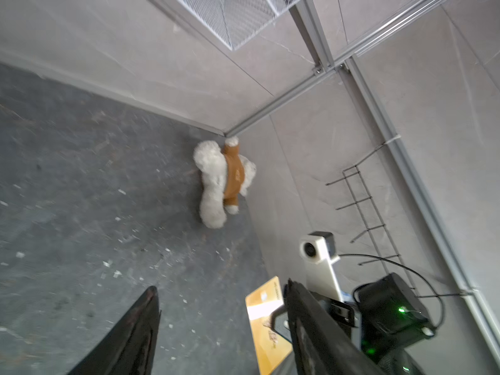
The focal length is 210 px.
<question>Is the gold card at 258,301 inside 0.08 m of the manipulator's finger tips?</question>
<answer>no</answer>
